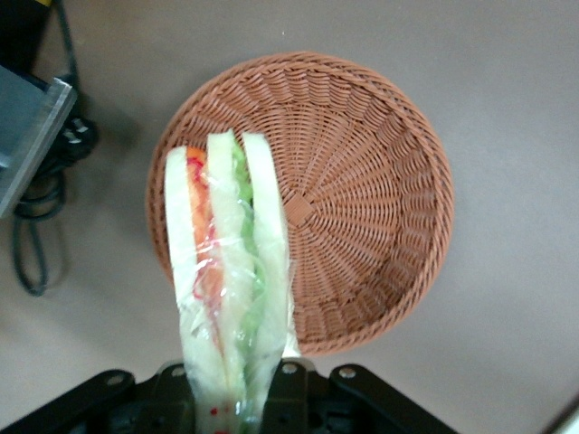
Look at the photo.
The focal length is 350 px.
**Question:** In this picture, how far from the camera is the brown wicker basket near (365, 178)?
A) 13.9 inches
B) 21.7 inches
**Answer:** A

